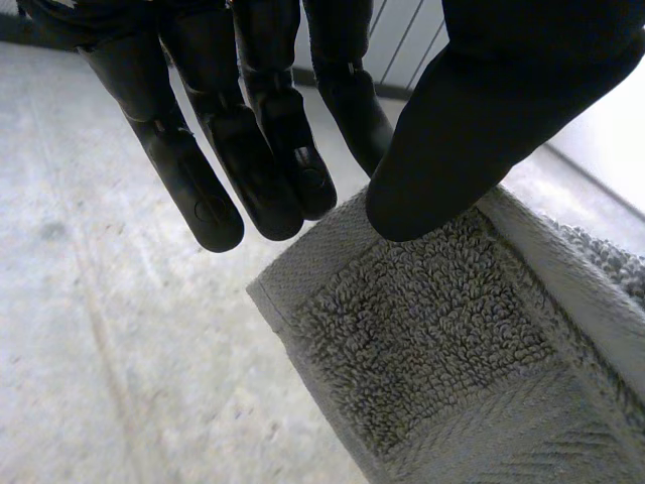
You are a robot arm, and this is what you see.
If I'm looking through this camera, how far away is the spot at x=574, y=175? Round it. Approximately 224 cm.
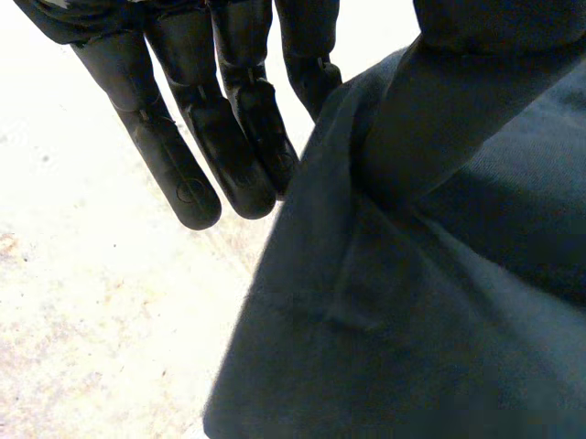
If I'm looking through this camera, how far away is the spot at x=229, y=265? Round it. Approximately 67 cm.
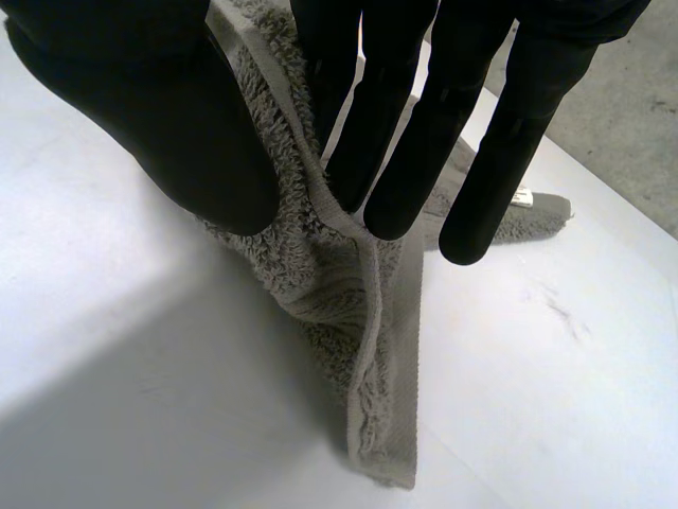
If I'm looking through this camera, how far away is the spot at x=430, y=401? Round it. Approximately 19 cm.
